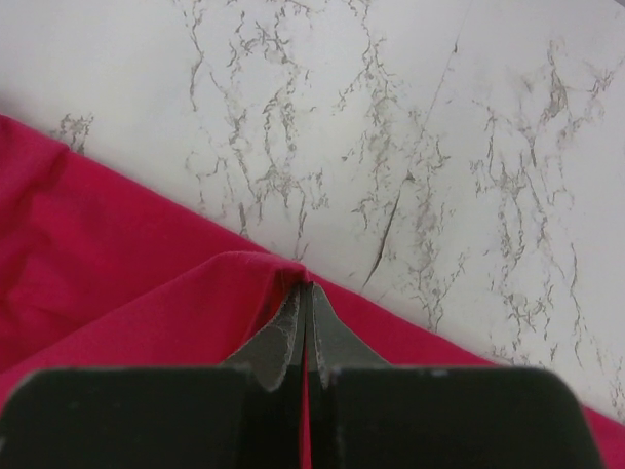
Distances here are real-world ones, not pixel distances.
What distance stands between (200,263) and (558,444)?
0.530ft

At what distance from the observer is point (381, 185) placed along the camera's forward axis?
0.208 meters

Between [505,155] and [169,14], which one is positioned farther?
[505,155]

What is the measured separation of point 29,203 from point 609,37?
0.335m

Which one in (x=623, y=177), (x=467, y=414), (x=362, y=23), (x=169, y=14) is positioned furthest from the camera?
(x=623, y=177)

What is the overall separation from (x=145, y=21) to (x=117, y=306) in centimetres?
13.4

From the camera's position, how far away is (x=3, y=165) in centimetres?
15.0

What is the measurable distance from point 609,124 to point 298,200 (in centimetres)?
20.4

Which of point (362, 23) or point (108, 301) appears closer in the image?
point (108, 301)

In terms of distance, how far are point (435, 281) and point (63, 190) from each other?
0.178 meters

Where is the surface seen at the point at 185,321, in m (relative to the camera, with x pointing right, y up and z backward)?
(-0.050, -0.034, -0.156)

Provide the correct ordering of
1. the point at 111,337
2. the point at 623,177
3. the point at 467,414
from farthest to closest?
the point at 623,177 > the point at 111,337 > the point at 467,414

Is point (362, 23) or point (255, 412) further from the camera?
point (362, 23)

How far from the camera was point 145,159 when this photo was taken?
0.600ft

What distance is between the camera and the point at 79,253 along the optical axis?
0.162 m

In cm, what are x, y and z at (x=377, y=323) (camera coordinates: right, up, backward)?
(3.1, -4.3, -19.1)

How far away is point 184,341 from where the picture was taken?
155 mm

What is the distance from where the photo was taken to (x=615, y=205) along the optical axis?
24.2 centimetres

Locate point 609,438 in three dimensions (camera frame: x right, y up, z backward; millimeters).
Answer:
(158, -109, -211)

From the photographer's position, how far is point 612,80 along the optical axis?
0.252 metres

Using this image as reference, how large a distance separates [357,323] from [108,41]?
175 mm

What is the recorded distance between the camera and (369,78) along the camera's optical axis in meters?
0.213

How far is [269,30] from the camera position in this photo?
20.3 centimetres
